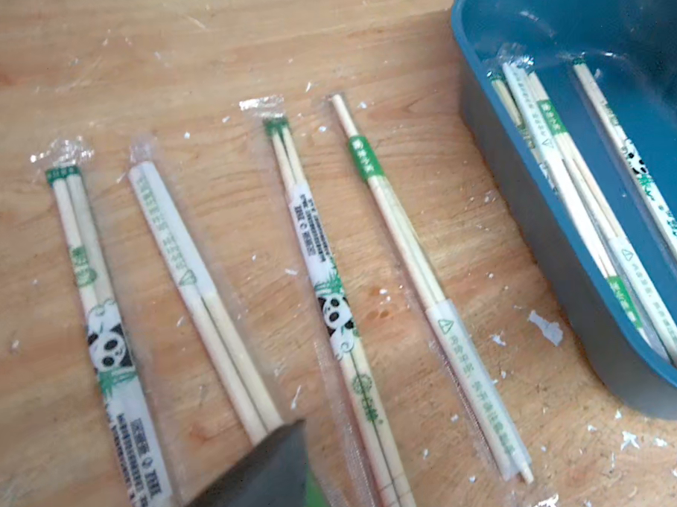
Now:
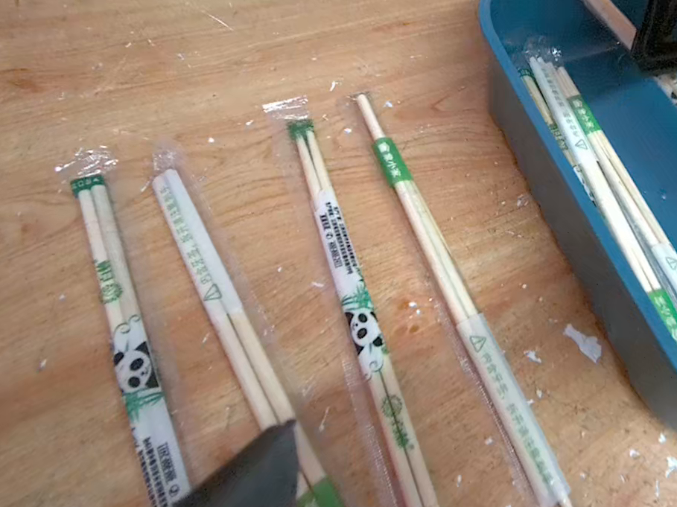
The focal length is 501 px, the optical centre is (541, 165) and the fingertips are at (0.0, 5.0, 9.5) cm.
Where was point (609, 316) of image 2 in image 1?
[570, 302]
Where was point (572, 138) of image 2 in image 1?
[539, 138]
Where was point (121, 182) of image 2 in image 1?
[97, 172]
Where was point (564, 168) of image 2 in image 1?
[531, 165]
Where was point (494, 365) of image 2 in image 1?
[461, 346]
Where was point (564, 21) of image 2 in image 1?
[534, 30]
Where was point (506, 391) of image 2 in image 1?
[471, 370]
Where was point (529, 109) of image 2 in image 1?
[499, 111]
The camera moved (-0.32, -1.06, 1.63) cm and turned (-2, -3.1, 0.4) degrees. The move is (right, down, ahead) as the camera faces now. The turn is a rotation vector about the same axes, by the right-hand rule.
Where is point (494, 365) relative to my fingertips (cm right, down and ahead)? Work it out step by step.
Match in image 1: (461, 346)
Lens distortion: small
With the camera's turn undone = (461, 346) rotated by (2, 3.1, -0.4) degrees = (491, 326)
Disparity in y = 326 − 365 = -39 px
Pixels from centre = 326 − 165 = 161 px
Depth = (focal length × move down − pixels from centre × move ahead) / disparity = (501 × (-1.06) − 161 × 1.63) / (-39) = (-531.06 − 262.43) / (-39) = -793.49 / (-39) = 20.3 cm
Right of the camera ≈ -1.9 cm
Down from the camera ≈ 7.6 cm
From the fingertips = (right, down, depth) − fingertips = (-1.9, 7.6, 20.3) − (0.0, 5.0, 9.5) = (-1.9, 2.6, 10.8) cm
Would the fingertips close on that exact spot? no
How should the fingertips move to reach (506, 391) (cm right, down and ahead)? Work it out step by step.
Match in image 1: (471, 370)
Lens distortion: small
With the camera's turn undone = (471, 370) rotated by (2, 3.1, -0.4) degrees = (501, 349)
Disparity in y = 349 − 391 = -42 px
Pixels from centre = 349 − 165 = 184 px
Depth = (focal length × move down − pixels from centre × move ahead) / disparity = (501 × (-1.06) − 184 × 1.63) / (-42) = (-531.06 − 299.92) / (-42) = -830.98 / (-42) = 19.8 cm
Right of the camera ≈ -1.4 cm
Down from the camera ≈ 8.4 cm
From the fingertips = (right, down, depth) − fingertips = (-1.4, 8.4, 19.8) − (0.0, 5.0, 9.5) = (-1.4, 3.4, 10.3) cm
Would the fingertips close on that exact spot? no
